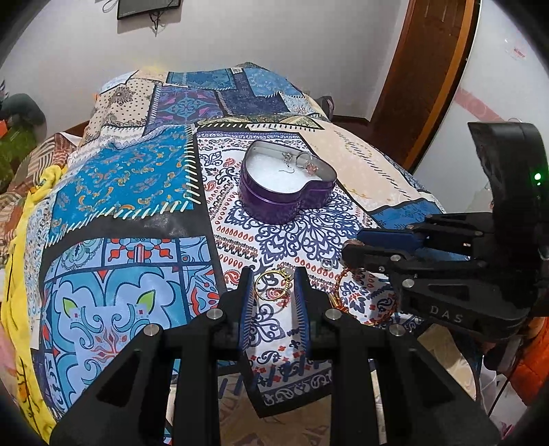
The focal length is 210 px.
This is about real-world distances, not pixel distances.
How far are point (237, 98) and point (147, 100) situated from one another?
0.932ft

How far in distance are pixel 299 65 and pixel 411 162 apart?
1.114 m

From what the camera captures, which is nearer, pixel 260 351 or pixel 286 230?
pixel 260 351

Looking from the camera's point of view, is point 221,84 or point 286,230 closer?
point 286,230

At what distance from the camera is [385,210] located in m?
0.231

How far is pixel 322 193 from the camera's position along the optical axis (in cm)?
20.5

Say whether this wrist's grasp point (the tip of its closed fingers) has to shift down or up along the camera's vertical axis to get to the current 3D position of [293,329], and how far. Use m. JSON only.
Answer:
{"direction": "down", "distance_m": 0.039}

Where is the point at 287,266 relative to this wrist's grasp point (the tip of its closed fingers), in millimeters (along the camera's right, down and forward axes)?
(10, 0, 32)

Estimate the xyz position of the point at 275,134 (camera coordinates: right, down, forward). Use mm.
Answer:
(1, -138, 318)

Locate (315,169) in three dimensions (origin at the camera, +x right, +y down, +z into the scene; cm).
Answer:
(4.5, -5.7, 22.5)

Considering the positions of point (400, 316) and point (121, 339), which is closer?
point (121, 339)

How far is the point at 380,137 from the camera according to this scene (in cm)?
187.2

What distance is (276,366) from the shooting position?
10.8 centimetres

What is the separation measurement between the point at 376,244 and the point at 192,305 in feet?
0.499

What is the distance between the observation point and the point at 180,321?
0.123m

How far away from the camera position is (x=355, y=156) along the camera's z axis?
1.086ft

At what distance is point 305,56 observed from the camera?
126.9cm

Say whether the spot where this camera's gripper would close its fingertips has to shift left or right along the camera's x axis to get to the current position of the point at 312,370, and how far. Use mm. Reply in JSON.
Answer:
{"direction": "right", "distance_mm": 23}

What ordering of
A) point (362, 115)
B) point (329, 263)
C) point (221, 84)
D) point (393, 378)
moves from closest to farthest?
1. point (393, 378)
2. point (329, 263)
3. point (221, 84)
4. point (362, 115)

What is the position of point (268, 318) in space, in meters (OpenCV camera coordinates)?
(-0.005, 0.067, 0.135)

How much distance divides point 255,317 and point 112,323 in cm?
10.8

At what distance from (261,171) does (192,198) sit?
76 mm

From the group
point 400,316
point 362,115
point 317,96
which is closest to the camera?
point 400,316

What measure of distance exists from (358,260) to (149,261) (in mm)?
162

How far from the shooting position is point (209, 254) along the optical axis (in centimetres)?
17.0

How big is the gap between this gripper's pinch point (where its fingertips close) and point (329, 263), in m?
0.059

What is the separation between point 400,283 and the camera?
0.098 m
